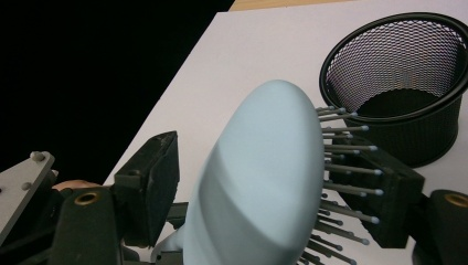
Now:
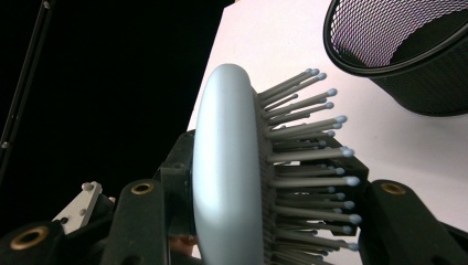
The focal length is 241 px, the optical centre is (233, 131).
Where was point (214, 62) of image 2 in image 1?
[194, 60]
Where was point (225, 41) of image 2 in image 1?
[210, 44]
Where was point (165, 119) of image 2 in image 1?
[117, 100]
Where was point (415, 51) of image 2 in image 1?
[377, 109]
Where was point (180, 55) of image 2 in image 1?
[152, 40]
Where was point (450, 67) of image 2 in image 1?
[409, 132]
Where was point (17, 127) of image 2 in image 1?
out of view
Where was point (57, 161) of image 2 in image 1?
out of view
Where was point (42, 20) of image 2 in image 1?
out of view
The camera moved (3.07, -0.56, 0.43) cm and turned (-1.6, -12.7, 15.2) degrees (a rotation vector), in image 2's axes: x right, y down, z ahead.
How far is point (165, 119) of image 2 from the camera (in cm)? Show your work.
Match in image 1: (117, 100)
Lens distortion: small
With the camera's turn undone = (117, 100) rotated by (1.6, 12.7, -15.2) degrees = (172, 118)
Parallax in x = 172 - 165 = 7 px, too small to triangulate
Estimated depth ≈ 118.5 cm
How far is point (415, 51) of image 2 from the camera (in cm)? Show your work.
Match in image 1: (377, 109)
Lens distortion: small
With the camera's turn undone = (377, 109) rotated by (1.6, 12.7, -15.2) degrees = (448, 46)
Parallax in x = 448 - 415 = 33 px
Pixels from centre = 448 - 233 = 215 px
Depth = (focal length × move right - pixels from centre × move ahead) / parallax = (241 × 3.07 - 215 × 0.43) / 33 = (739.87 - 92.45) / 33 = 647.42 / 33 = 19.6 cm
